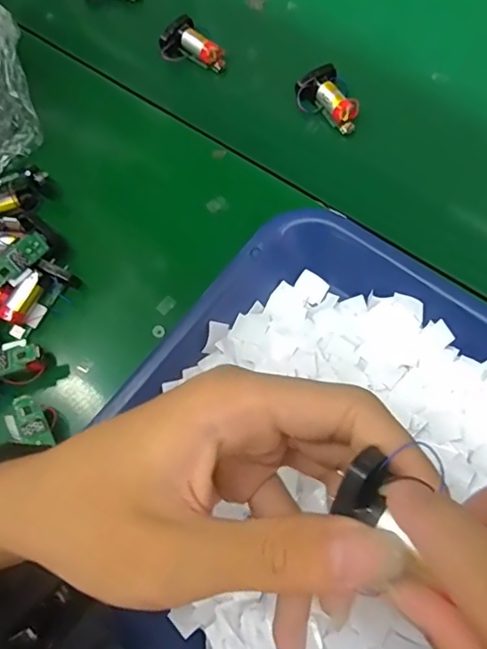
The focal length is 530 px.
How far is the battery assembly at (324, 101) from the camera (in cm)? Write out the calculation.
Endpoints: (307, 73), (349, 135)
Actual span ≈ 5.5 cm
Apparent span = sqrt((349 - 307)^2 + (135 - 73)^2) = 75 px
Distance = focal length * actual span / apparent span = 530 * 5.5 / 75 = 38.9 cm
